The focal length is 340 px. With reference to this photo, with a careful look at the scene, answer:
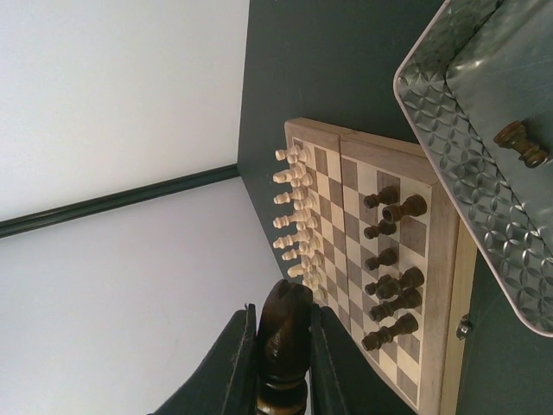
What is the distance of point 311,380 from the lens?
85mm

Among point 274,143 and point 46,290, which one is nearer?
point 274,143

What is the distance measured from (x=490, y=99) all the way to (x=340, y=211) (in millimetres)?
197

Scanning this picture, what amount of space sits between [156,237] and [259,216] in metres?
0.272

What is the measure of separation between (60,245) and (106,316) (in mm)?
220

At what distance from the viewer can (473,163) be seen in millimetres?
213

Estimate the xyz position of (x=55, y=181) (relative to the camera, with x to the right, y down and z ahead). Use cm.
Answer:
(-48.9, -6.2, 75.5)

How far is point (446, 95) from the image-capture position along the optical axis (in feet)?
0.757

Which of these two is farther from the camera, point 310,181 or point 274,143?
point 274,143

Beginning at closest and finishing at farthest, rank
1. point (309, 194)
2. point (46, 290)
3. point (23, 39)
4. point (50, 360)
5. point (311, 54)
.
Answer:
1. point (311, 54)
2. point (309, 194)
3. point (23, 39)
4. point (50, 360)
5. point (46, 290)

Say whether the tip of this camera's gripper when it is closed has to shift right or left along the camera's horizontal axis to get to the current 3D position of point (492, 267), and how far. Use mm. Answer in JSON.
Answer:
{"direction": "right", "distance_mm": 120}

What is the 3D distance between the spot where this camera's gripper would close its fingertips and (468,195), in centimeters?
16.2

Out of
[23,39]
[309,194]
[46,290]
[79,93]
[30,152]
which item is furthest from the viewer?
[46,290]

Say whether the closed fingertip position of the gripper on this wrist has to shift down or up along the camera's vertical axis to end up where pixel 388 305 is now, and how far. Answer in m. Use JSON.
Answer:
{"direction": "down", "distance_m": 0.050}

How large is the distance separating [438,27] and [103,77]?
0.571 m

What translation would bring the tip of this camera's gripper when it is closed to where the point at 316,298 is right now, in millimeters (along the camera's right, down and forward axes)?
(64, 104, 421)

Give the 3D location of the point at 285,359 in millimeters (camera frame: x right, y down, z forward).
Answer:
(3, 38, 85)

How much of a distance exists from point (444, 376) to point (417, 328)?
0.153 ft

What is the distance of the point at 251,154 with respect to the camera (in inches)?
30.10

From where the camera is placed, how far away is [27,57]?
1.661ft

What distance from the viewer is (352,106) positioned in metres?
0.352

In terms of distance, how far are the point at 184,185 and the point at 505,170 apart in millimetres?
816

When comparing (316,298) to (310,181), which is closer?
(310,181)

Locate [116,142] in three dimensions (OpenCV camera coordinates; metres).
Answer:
(-0.339, -0.143, 0.728)

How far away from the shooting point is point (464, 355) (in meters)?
0.297

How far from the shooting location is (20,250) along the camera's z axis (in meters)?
0.804

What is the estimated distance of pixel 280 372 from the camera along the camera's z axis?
0.085 metres
